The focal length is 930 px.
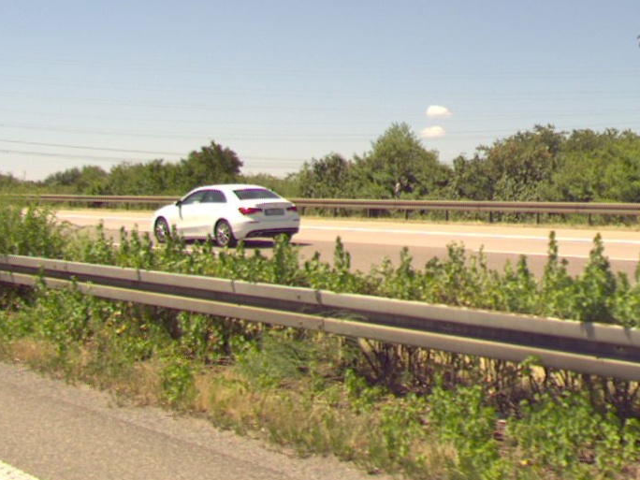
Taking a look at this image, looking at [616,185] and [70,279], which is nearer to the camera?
[70,279]

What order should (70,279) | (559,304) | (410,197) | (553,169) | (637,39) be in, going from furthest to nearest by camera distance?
(410,197) → (553,169) → (637,39) → (559,304) → (70,279)

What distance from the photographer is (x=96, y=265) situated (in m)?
9.94

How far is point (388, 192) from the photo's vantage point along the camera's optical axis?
122 ft

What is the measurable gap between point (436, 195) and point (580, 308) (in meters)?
24.8

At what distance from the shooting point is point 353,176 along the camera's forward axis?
3879 cm

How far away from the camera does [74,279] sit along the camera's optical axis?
32.8 ft

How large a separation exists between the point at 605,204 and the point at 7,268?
846 inches

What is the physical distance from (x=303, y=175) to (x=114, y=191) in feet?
43.5

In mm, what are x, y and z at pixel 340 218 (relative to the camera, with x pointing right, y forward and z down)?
(481, 19882, -434)

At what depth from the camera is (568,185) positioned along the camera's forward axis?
31.0 metres

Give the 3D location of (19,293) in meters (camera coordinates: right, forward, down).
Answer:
(-3.32, 11.61, 0.56)

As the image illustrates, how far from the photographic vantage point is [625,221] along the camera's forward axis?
2778 centimetres

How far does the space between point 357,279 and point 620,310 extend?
5.20m

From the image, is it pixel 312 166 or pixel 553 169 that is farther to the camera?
pixel 312 166

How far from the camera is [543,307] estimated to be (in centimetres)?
1118

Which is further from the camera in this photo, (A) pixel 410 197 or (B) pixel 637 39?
(A) pixel 410 197

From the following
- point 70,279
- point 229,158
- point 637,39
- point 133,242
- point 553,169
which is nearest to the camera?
point 133,242

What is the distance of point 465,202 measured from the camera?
34.5 metres

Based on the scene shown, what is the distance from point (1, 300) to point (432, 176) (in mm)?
26582

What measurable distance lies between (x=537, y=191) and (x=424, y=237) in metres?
7.49

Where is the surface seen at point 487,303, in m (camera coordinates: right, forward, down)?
(2.14, 11.88, 0.80)

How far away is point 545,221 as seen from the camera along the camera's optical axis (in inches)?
1226
